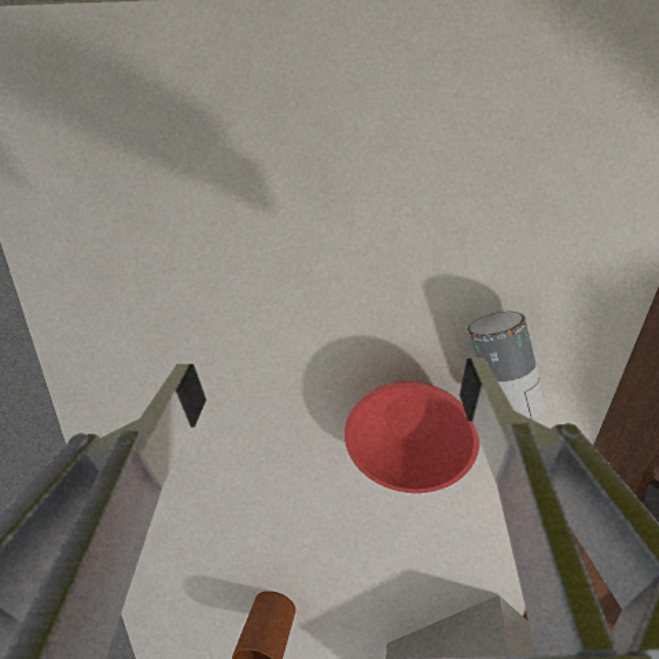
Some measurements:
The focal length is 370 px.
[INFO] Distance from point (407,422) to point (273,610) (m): 0.249 m
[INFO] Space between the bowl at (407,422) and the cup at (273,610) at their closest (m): 0.208 m
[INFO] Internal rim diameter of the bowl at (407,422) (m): 0.082 m
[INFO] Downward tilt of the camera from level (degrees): 65°
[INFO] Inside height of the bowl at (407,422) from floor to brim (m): 0.027 m
